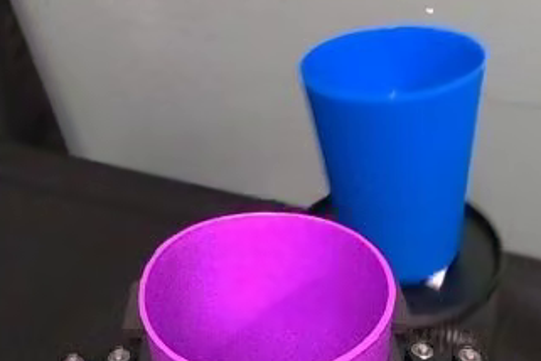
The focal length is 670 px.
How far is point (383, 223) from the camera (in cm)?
23.2
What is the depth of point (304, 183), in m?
0.82
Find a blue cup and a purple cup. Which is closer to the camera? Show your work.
Blue cup: at (398, 127), depth ≈ 20.9 cm
Purple cup: at (263, 306), depth ≈ 15.7 cm
Comparison: 15.7 < 20.9
Closer to the camera: purple cup
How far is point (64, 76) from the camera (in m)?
0.99
